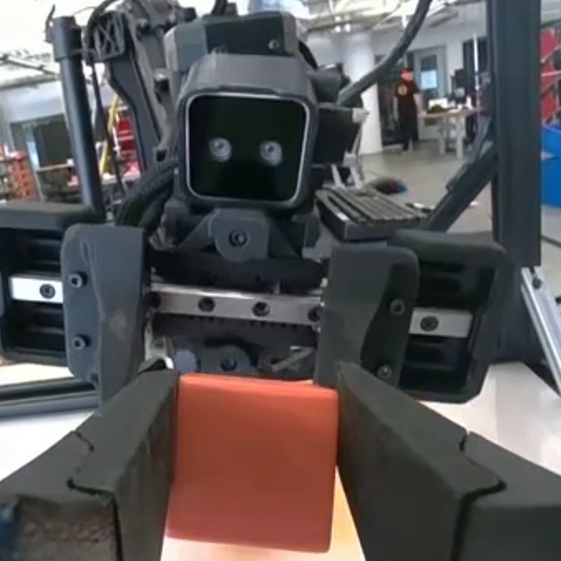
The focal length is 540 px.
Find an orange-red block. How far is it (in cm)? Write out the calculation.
Position in the image: (258, 425)
Edges: (247, 544), (261, 381)
Span in the image = √((261 - 247)² + (544 - 381)²) = 164 px
True span ≈ 3.0 cm
Distance from the camera = focal length × true span / span in the image = 540 × 3.0 / 164 = 9.9 cm
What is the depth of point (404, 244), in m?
0.178
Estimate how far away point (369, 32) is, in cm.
488.0
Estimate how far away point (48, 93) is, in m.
5.377
